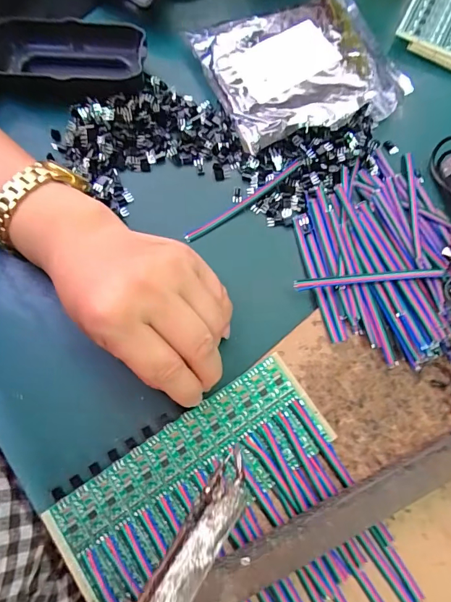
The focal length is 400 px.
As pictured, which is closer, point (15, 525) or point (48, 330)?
point (48, 330)

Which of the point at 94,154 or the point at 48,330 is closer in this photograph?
the point at 48,330

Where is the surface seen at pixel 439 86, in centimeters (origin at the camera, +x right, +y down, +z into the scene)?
(17.6, -17.3, 32.5)

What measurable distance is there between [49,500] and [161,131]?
0.863ft

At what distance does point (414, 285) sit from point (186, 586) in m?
0.214

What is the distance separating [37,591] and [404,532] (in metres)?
0.298

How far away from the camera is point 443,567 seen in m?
0.214

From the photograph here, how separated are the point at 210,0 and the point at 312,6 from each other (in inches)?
3.64

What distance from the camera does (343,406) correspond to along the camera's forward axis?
245 mm

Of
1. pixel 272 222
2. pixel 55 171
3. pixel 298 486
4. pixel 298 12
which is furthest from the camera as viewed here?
pixel 298 12

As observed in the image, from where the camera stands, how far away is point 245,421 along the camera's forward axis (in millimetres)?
243

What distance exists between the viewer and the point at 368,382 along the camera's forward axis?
0.818 ft

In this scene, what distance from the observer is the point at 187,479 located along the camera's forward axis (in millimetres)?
234

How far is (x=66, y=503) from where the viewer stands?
9.11 inches

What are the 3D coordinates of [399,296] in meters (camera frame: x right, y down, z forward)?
(0.115, -0.002, 0.258)

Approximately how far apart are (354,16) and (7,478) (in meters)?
0.475

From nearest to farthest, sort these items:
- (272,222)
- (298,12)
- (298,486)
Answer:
(298,486) → (272,222) → (298,12)

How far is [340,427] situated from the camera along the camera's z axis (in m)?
0.242

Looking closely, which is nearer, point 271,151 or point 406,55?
point 271,151

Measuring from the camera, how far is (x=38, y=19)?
0.318 meters

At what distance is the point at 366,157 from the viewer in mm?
306

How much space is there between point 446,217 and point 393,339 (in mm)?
102

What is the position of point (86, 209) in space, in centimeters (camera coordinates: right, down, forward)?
(-8.3, -5.4, 25.2)
